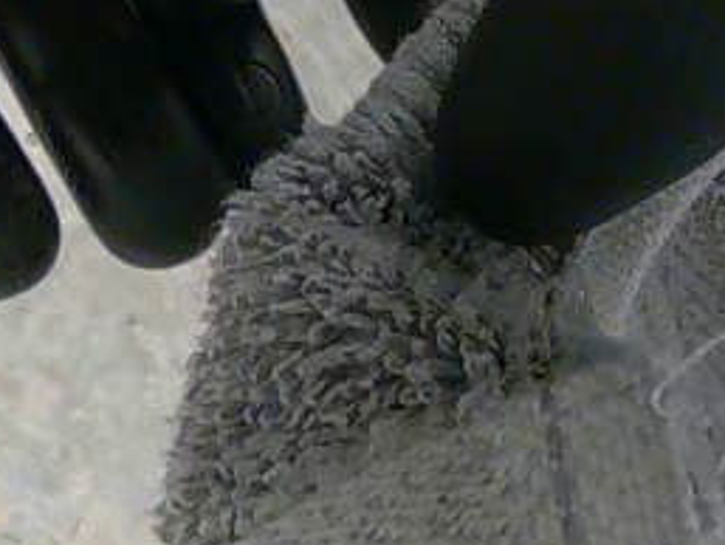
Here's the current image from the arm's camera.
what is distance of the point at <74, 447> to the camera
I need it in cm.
56.0 centimetres
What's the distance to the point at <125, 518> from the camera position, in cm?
56.6 centimetres
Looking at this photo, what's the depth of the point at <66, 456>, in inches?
22.0 inches
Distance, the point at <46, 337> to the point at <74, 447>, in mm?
58 millimetres
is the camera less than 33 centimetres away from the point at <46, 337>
no
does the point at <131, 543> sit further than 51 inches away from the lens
no
